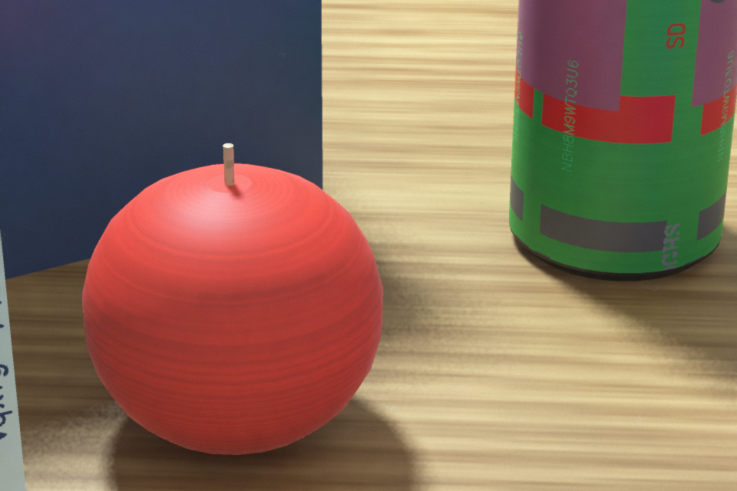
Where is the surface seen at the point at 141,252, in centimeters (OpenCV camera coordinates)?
(-5.4, 0.2, 44.1)

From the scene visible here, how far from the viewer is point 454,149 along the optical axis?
2.092ft

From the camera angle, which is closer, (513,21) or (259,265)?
(259,265)

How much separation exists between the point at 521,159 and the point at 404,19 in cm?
20.6

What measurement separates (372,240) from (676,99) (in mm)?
109

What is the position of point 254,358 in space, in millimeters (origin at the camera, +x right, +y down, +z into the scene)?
(-27, 27, 434)

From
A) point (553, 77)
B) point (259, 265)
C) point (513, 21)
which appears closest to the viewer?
point (259, 265)

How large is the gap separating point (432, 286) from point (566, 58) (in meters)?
0.08

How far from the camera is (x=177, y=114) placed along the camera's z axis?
1.840 feet

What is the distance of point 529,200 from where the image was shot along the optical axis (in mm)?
556

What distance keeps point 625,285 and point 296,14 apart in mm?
130

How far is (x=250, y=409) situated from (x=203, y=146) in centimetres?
14.9

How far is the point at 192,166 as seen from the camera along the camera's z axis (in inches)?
22.48

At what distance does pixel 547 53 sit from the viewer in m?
0.53

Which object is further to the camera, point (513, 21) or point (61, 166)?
point (513, 21)

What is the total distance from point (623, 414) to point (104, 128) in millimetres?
177

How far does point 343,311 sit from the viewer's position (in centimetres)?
44.4

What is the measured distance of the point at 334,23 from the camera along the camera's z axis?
0.74 metres

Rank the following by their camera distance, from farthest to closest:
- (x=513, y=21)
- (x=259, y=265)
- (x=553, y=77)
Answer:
(x=513, y=21) → (x=553, y=77) → (x=259, y=265)

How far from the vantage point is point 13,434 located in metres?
0.39

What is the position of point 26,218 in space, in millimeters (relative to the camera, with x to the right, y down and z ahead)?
(-101, -8, 549)

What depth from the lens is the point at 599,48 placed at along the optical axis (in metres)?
0.52

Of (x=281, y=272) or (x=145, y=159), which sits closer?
(x=281, y=272)
